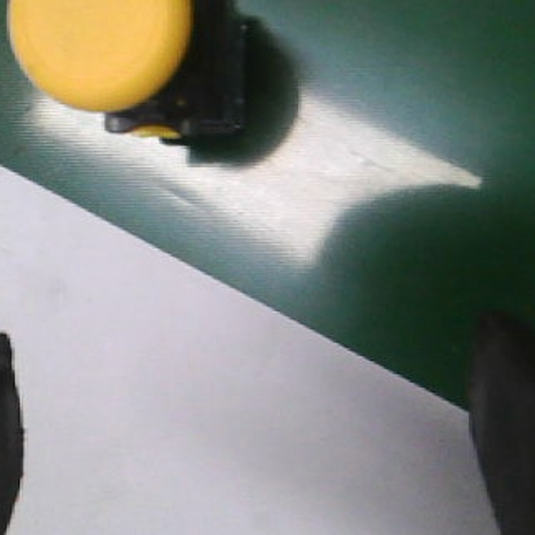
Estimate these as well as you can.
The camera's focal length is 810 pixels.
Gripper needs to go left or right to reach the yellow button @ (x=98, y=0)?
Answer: Should be left.
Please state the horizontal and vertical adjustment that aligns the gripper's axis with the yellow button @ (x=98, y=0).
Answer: You'd move 2.9 centimetres left and 4.6 centimetres up.
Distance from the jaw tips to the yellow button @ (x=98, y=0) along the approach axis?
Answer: Approx. 5.7 centimetres.
